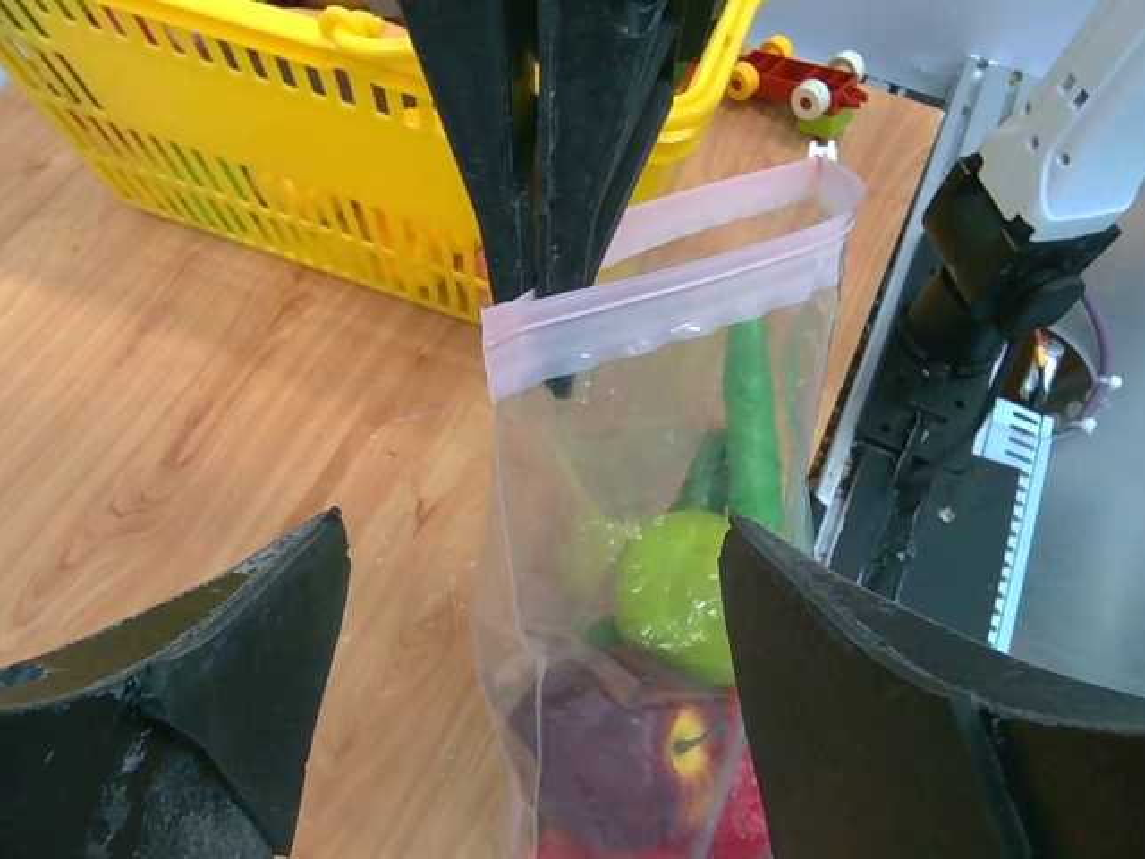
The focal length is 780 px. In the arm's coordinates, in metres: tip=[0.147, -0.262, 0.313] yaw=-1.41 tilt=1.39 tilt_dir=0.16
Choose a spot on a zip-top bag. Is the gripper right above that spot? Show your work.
Zip-top bag: at (664, 448)
Where the gripper would land: (543, 738)
Error right in the picture ≈ 0.030 m
Error up in the picture ≈ 0.029 m
Picture right, in the arm's axes = (cos(yaw), sin(yaw)) = (cos(-1.41), sin(-1.41)) = (0.160, -0.987)
Picture up, in the arm's axes = (-sin(yaw), cos(yaw)) = (0.987, 0.160)
Move = error right * picture right + error up * picture up = 0.030 * (0.160, -0.987) + 0.029 * (0.987, 0.160) = (0.033, -0.025) m
New position = tip + move = (0.147, -0.262) + (0.033, -0.025) = (0.180, -0.287) m
Distance to move = sqrt(0.033^2 + (-0.025)^2) = 0.041 m
Lined up (within 0.02 m)? 0.041 >= 0.02, so no
